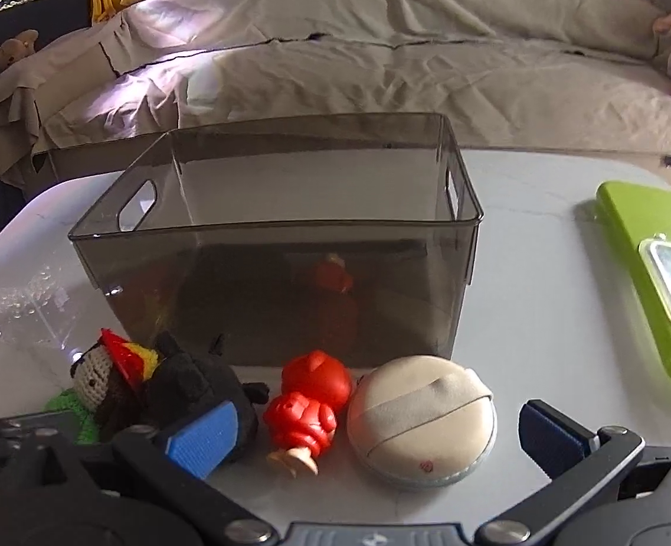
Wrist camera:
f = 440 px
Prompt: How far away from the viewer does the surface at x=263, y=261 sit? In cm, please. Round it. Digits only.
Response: 29

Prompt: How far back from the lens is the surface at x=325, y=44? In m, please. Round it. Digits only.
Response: 1.26

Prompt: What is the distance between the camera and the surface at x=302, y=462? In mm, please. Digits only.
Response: 266

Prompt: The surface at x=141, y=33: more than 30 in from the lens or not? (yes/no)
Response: Yes.

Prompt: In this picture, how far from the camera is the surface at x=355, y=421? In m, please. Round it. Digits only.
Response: 0.29

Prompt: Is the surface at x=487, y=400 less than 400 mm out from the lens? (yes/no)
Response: Yes.

